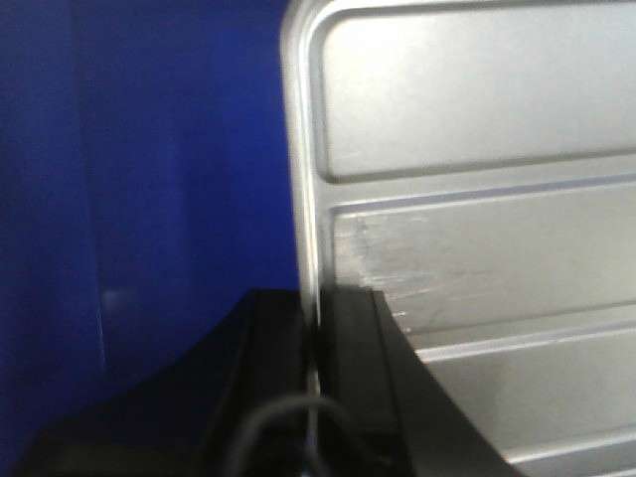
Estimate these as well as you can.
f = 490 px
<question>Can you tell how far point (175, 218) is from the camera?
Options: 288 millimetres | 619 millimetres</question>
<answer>288 millimetres</answer>
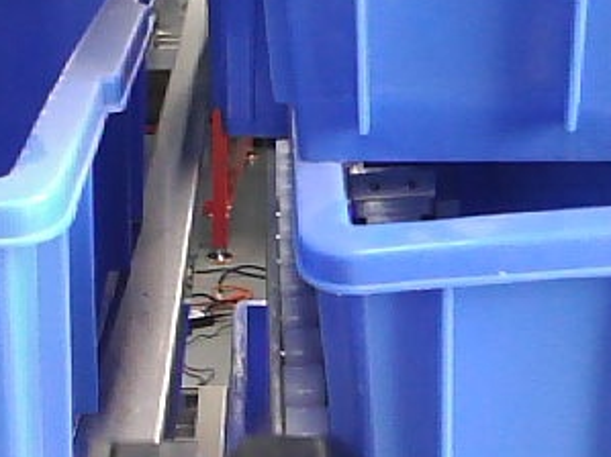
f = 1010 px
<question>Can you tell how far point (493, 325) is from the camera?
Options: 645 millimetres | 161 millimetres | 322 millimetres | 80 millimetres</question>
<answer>322 millimetres</answer>
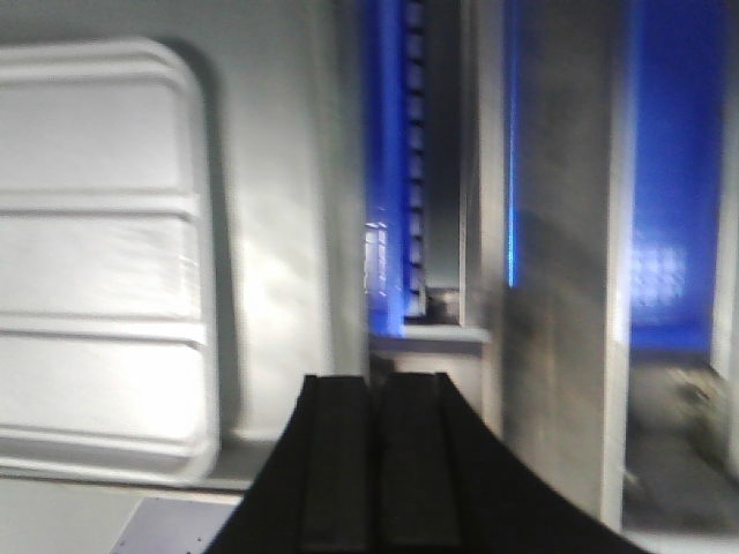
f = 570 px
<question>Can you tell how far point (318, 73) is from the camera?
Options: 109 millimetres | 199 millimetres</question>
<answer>199 millimetres</answer>
